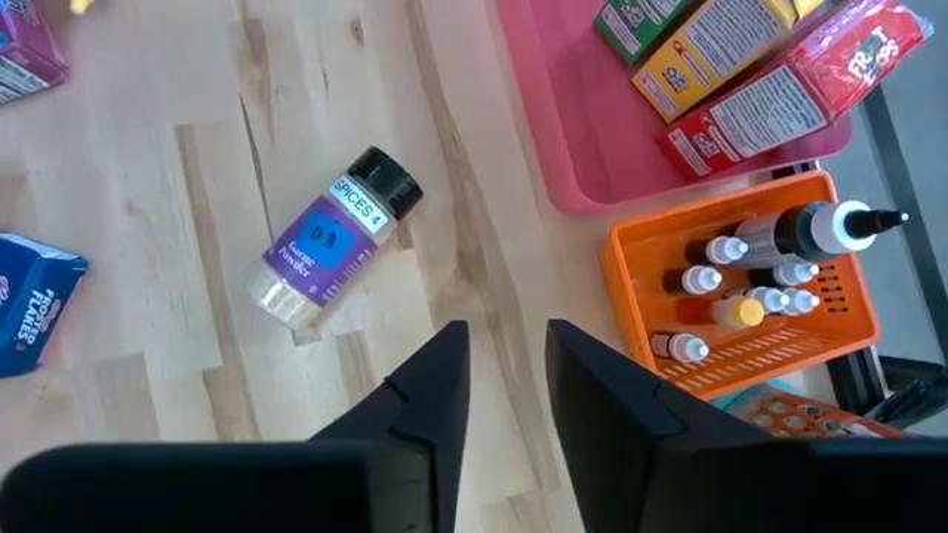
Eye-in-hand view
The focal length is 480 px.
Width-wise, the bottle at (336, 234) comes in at 4cm.
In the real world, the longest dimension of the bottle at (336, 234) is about 11cm.
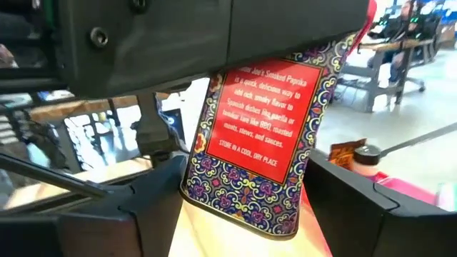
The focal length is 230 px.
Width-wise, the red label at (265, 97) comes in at 3cm.
